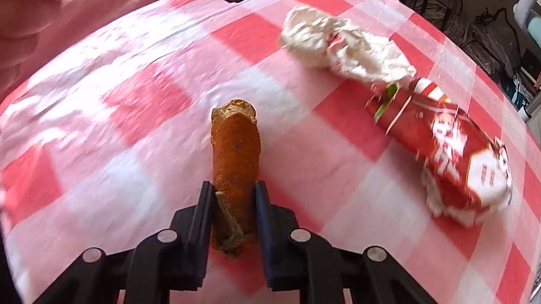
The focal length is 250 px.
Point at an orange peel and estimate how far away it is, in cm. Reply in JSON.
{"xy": [236, 148], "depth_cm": 11.6}
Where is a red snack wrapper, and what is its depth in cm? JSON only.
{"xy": [442, 152], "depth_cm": 10.4}
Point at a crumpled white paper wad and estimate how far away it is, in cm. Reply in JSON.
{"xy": [343, 49], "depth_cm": 16.3}
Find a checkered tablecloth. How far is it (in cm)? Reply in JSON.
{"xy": [137, 100], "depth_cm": 16.7}
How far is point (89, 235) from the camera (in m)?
0.12
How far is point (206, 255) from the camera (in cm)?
7.9
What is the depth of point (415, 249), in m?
0.11
